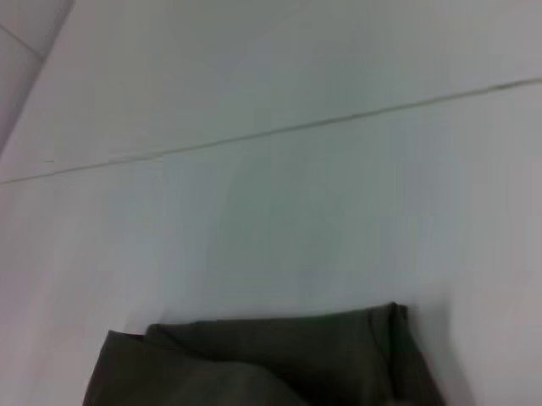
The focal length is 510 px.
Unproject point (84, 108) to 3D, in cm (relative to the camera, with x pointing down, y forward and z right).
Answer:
(-12.5, 66.9, -24.8)

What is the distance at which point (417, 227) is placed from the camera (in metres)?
0.316

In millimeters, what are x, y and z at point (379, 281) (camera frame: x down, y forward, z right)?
(47, 315, 64)

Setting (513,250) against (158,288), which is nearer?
(513,250)

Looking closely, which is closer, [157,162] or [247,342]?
[247,342]

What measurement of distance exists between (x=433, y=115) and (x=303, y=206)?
0.359 ft

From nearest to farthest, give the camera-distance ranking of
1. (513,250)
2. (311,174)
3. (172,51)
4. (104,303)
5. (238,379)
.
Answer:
(513,250), (238,379), (311,174), (104,303), (172,51)

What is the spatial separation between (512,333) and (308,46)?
0.985ft

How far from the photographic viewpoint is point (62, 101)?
719 millimetres

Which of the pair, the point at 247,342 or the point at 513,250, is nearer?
the point at 513,250

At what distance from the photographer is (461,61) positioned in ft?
1.164

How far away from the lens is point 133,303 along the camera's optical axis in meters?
0.439

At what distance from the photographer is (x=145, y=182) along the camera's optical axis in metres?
0.512

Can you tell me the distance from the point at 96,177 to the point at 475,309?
436 millimetres

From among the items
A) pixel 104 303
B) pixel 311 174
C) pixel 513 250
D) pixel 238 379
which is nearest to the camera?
pixel 513 250

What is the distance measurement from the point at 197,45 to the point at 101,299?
292 mm

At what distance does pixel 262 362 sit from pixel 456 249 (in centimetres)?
14.3

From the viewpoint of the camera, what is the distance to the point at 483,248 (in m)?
0.288

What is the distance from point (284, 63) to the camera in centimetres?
46.8

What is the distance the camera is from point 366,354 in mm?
298

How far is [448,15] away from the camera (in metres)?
0.380

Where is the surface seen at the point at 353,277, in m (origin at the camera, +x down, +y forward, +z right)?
(0.046, 0.327, 0.049)

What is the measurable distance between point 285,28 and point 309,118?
0.126 meters
